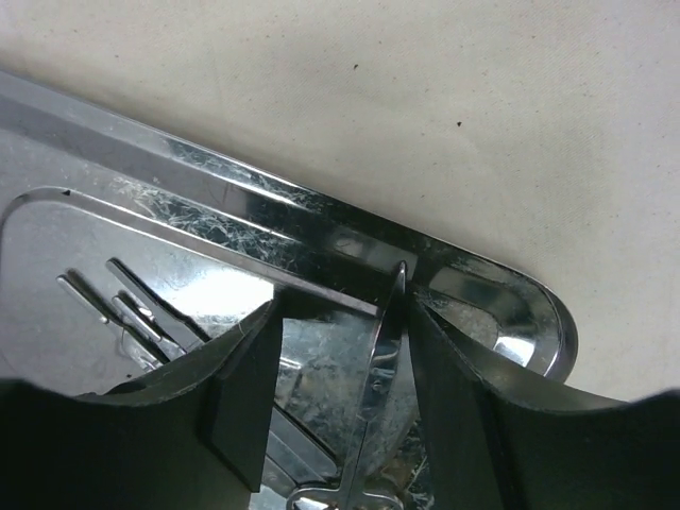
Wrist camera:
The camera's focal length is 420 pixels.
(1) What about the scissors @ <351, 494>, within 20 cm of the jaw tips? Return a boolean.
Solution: True
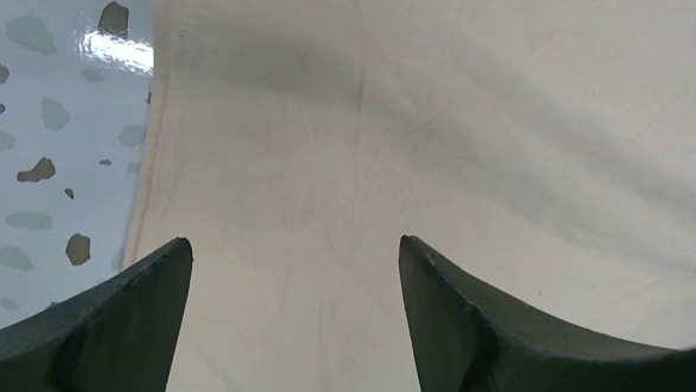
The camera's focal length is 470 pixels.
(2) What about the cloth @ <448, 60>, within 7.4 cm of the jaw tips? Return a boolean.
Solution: False
